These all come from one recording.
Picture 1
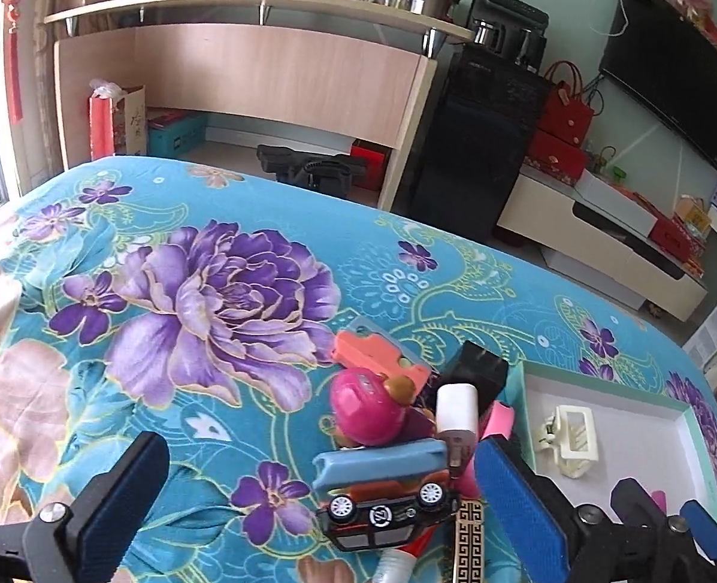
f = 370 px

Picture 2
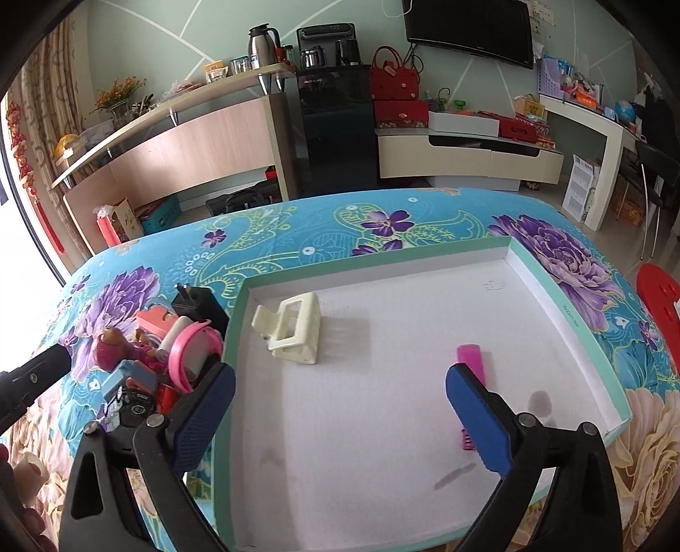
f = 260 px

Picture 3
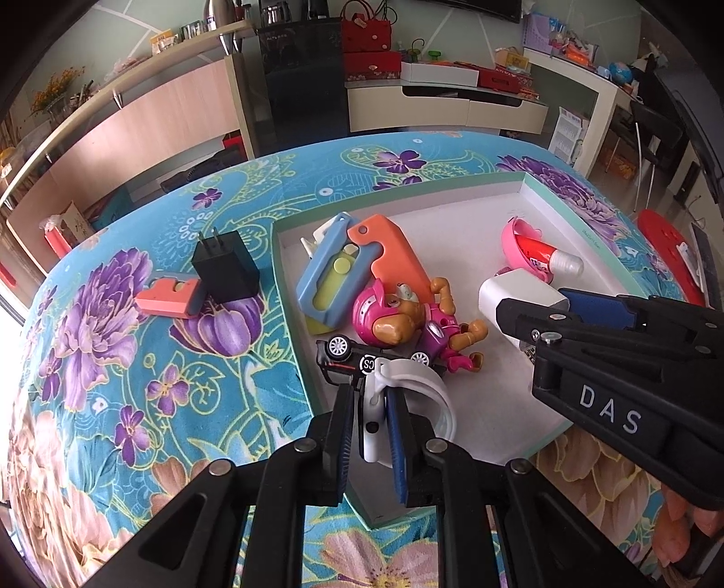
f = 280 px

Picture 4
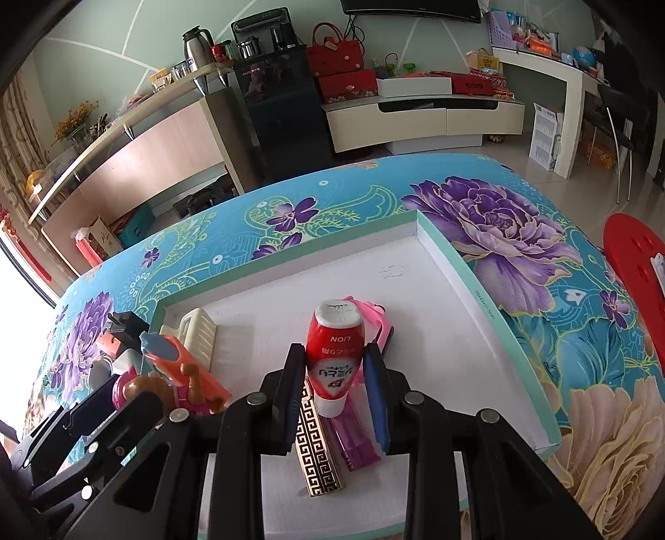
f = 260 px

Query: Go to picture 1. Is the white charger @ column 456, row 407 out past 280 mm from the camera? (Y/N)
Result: N.
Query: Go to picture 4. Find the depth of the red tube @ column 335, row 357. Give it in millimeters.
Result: 110 mm.
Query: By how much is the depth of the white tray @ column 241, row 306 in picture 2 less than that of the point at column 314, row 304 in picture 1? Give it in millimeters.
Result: 74 mm.
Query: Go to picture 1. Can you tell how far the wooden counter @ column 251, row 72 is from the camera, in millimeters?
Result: 1216 mm.
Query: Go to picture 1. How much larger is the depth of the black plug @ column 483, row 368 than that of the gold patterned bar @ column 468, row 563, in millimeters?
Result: 76 mm.
